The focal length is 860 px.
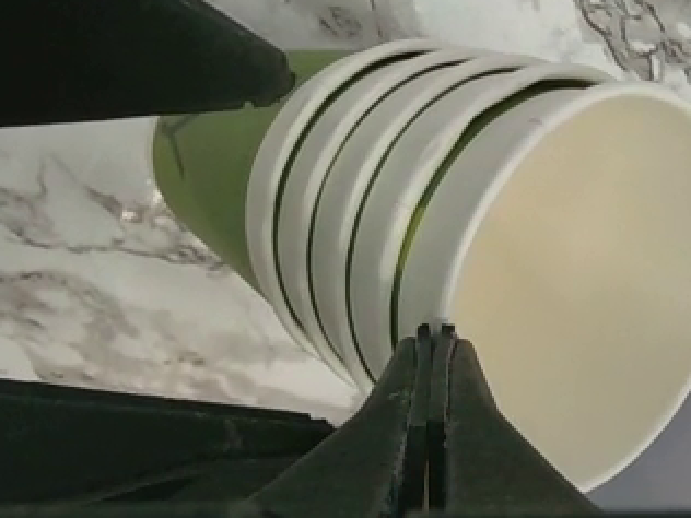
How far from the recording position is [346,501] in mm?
80

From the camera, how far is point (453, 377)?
12.0cm

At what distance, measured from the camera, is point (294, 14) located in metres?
0.324

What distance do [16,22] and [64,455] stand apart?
0.321ft

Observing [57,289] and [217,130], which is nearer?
[217,130]

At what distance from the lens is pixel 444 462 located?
89mm

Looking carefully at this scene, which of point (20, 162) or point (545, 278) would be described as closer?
point (545, 278)

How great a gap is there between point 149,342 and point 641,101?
25.3 cm

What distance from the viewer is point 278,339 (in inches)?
14.69

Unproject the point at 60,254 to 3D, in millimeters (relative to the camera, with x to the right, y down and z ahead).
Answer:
(-106, -2, 344)

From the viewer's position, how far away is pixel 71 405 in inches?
4.28

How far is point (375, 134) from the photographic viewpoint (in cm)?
17.3

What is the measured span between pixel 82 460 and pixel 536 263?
126 millimetres

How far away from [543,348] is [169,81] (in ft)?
0.339

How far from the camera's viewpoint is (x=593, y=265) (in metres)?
0.201

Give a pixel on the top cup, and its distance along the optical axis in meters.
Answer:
[589, 272], 0.202 meters

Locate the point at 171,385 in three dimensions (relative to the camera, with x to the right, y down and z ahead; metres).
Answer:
(-0.071, 0.053, 0.373)

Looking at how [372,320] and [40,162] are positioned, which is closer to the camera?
[372,320]
